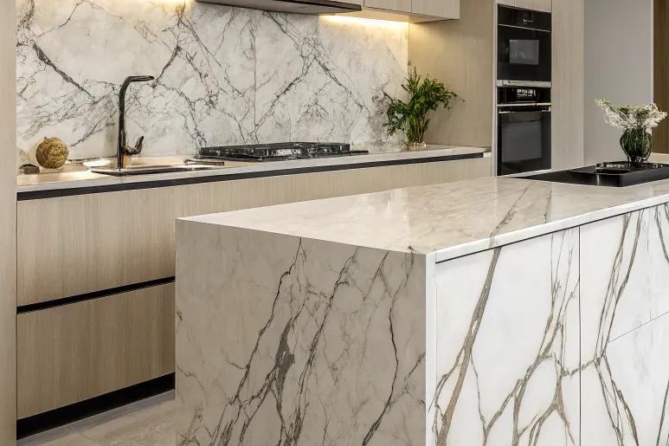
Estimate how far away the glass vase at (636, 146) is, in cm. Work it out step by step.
Edges: (636, 128), (636, 169)
Physical size ≈ 16.1 cm
Size in the image = 169 − 128 = 41 px
Focal length ≈ 820 px
Distance = focal length × physical size / size in the image = 820 × 16.1 / 41 = 322.0 cm
